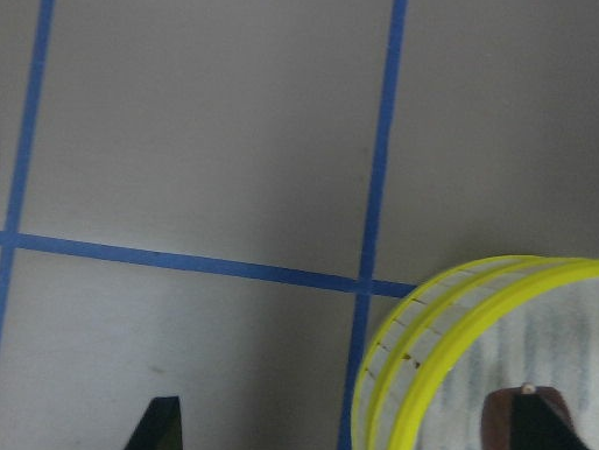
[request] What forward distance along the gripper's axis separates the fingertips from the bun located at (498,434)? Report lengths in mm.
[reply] Close to 83 millimeters.
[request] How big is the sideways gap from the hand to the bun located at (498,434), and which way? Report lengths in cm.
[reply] My estimate is 7.9 centimeters right.
